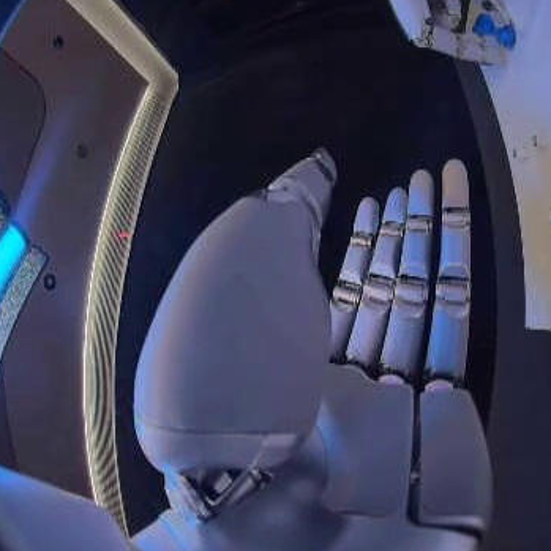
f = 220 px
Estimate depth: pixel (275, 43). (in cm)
about 93.4 centimetres
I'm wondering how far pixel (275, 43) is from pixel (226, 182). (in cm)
about 76.6 centimetres
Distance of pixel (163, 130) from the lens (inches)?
about 48.8 inches
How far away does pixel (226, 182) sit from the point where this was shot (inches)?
about 34.0 inches
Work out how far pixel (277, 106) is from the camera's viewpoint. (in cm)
about 82.7 centimetres
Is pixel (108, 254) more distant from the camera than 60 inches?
no
